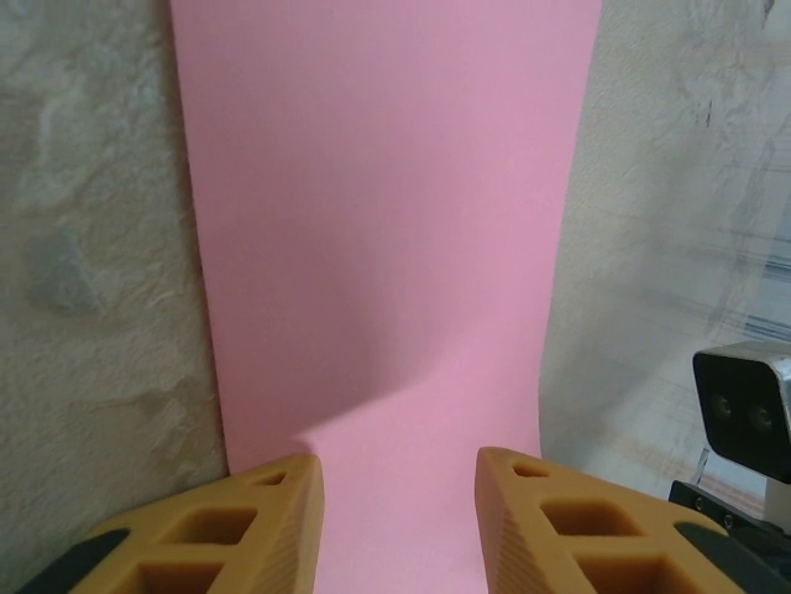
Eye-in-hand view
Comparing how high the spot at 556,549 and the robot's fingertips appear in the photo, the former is lower.
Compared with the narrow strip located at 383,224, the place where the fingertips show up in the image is lower.
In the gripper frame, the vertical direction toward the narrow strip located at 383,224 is up.
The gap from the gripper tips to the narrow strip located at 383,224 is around 0.047 m.
